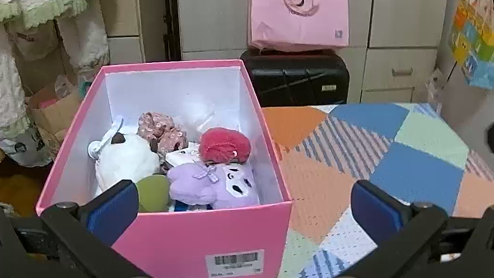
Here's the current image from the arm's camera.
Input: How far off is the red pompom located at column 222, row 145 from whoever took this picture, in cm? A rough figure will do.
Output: Looks like 40 cm.
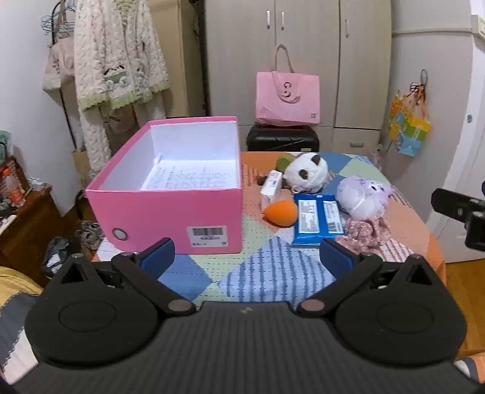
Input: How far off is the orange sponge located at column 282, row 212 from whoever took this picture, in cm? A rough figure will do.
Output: Looks like 34 cm.
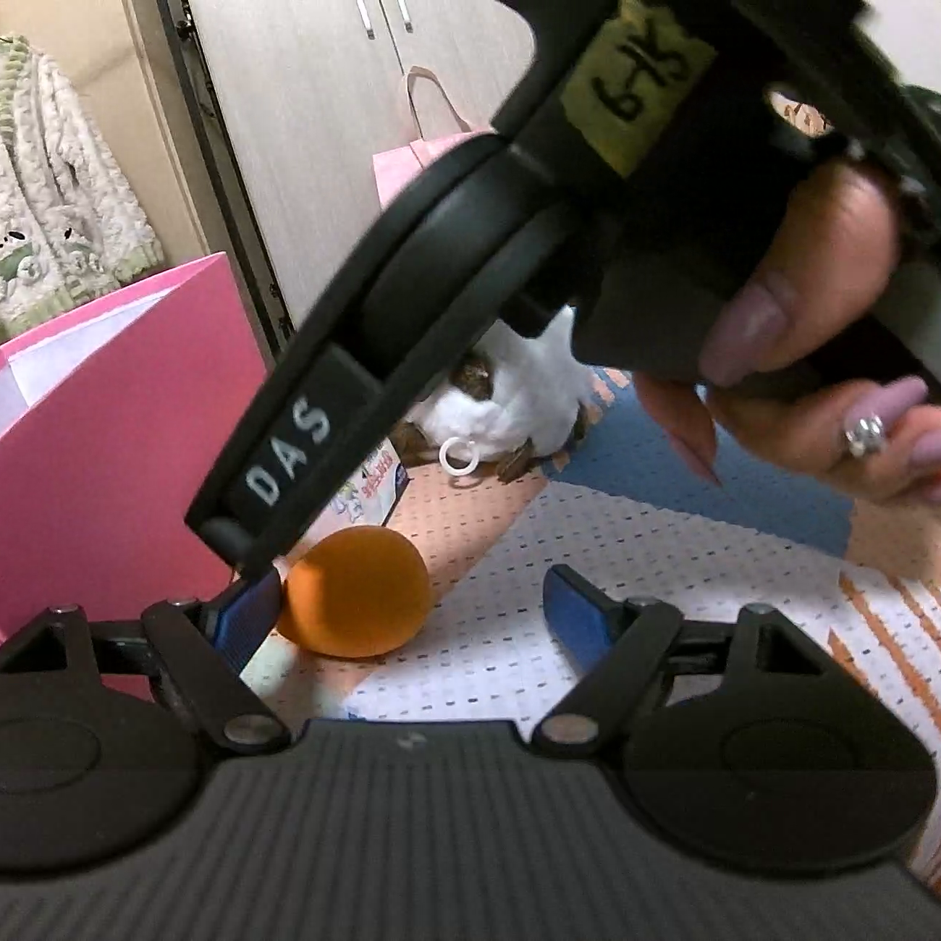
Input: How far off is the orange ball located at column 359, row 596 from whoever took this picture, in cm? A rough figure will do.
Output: Looks like 15 cm.
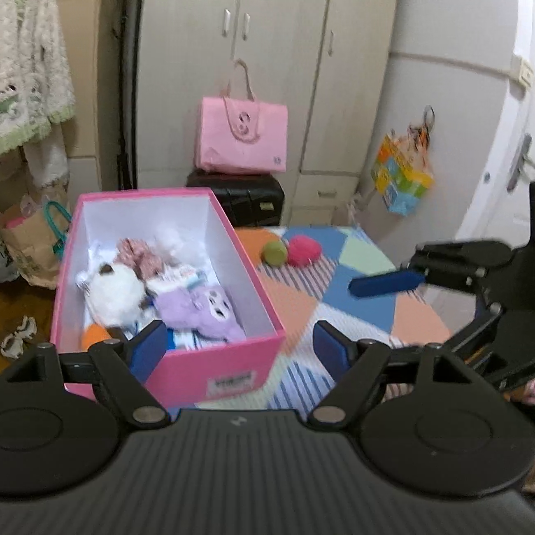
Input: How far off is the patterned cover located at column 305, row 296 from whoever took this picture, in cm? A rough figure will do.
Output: Looks like 46 cm.
